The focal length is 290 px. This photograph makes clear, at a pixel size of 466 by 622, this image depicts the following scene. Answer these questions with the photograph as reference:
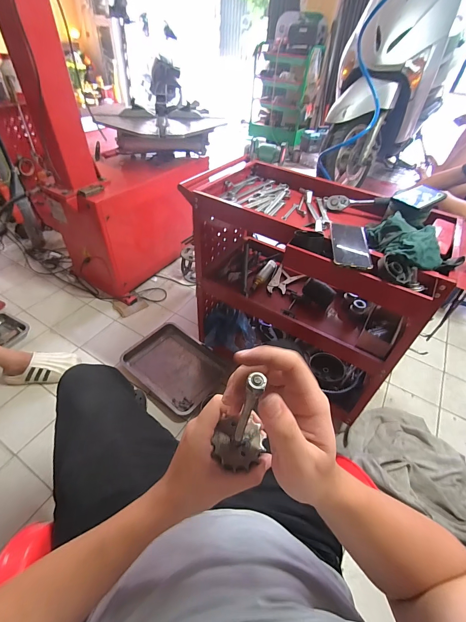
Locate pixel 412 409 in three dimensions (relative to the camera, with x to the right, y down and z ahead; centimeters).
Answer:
(68.2, 37.5, 110.5)

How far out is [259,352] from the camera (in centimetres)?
20.3

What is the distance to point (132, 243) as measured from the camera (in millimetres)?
1612

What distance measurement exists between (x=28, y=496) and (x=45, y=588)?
2.578ft

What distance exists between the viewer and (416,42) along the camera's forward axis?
1.115 m

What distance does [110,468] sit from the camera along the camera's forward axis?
0.437 m

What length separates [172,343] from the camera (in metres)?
1.259

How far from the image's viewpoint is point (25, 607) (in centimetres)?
25.2

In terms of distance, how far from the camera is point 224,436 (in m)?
0.294

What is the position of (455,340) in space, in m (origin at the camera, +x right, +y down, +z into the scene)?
(1.080, 0.144, 1.412)

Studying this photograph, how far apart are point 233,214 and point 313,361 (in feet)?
1.986

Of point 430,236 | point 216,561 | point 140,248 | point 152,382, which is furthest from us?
point 140,248

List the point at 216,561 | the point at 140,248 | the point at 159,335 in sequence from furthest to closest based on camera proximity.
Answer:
1. the point at 140,248
2. the point at 159,335
3. the point at 216,561

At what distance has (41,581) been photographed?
0.263m

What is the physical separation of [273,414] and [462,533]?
102.8 centimetres

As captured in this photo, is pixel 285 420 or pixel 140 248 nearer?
pixel 285 420

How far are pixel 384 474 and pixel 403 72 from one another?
1.477 m

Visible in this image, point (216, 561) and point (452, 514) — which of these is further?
point (452, 514)

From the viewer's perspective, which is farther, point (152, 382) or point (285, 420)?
point (152, 382)

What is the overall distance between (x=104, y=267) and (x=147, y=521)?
1.270 metres

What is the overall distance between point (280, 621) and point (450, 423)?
1120 mm

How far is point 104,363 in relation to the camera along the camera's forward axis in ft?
4.037

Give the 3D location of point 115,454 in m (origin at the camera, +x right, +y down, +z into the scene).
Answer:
(-0.185, 0.226, 0.458)
